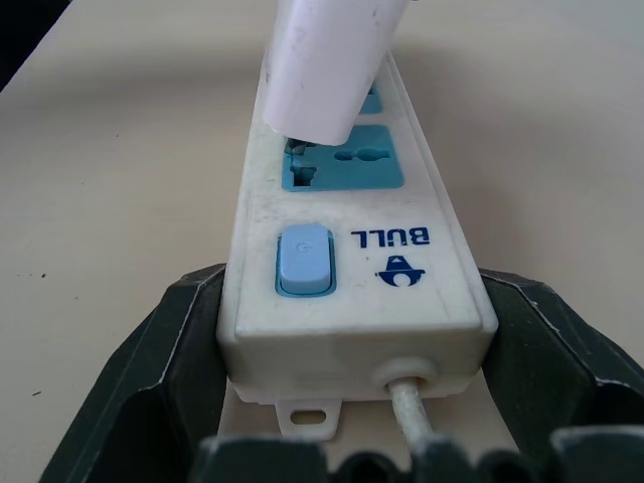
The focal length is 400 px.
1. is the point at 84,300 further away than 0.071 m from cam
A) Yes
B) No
A)
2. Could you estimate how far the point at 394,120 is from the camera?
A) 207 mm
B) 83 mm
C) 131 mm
C)
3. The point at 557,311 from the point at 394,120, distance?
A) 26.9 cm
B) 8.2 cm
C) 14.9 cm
B)
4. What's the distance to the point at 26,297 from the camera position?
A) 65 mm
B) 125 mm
B)
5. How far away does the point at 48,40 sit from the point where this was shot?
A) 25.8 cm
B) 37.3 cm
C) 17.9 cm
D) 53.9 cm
A)
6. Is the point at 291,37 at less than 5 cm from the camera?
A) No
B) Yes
A)
